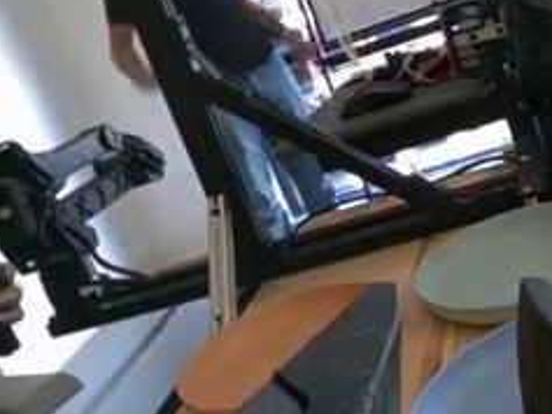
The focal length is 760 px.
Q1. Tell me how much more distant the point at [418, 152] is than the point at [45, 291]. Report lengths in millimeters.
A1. Roughly 179 mm

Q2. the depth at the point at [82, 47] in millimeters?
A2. Roughly 3529 mm

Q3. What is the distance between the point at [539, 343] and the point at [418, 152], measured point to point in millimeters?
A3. Roughly 1074 mm

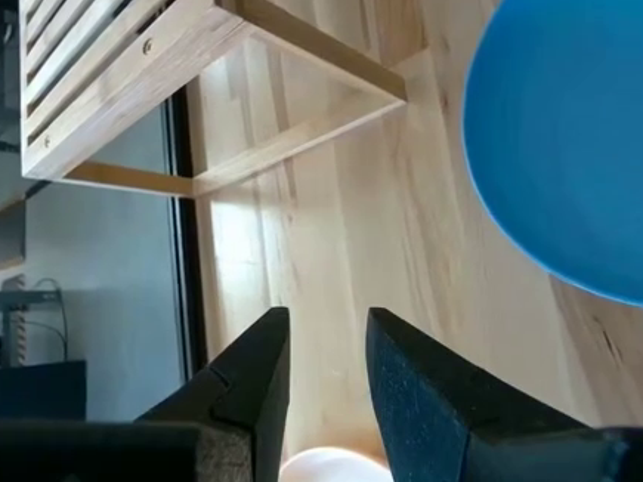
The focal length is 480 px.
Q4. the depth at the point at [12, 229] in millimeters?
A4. Roughly 3478 mm

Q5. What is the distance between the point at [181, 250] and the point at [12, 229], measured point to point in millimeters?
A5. Roughly 3730 mm

